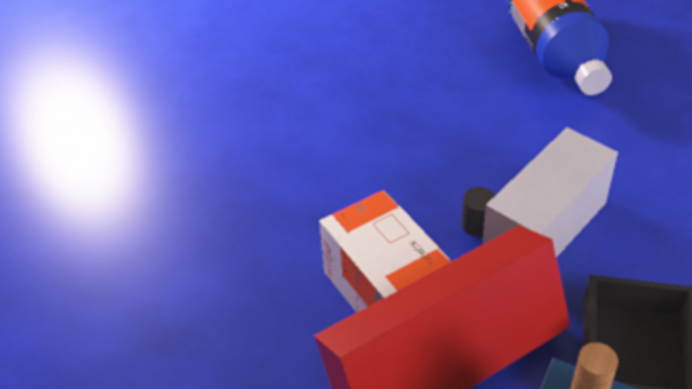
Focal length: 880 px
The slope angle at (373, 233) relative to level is 0°.
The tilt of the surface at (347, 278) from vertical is 0°.
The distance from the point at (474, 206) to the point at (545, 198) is 6.1 cm.
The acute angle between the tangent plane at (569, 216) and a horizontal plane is 89°.
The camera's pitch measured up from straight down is 45°.
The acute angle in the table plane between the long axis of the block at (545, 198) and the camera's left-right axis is 48°.
